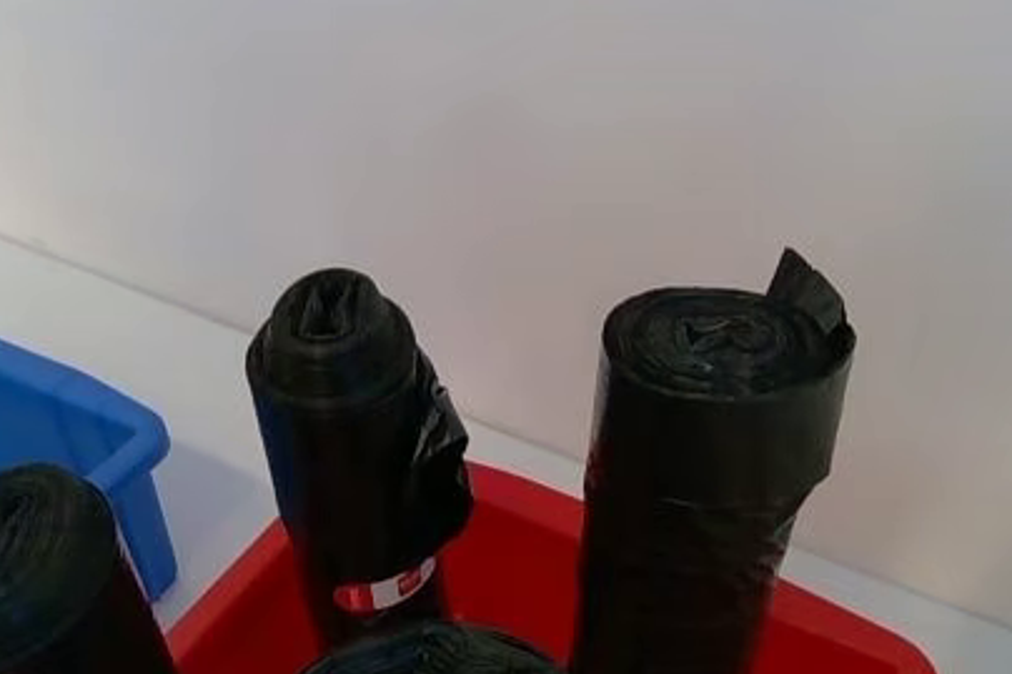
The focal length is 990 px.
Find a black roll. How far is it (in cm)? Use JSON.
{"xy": [722, 384], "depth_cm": 18.1}
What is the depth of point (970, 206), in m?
0.260
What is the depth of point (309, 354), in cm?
20.2
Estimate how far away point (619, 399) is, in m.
0.192
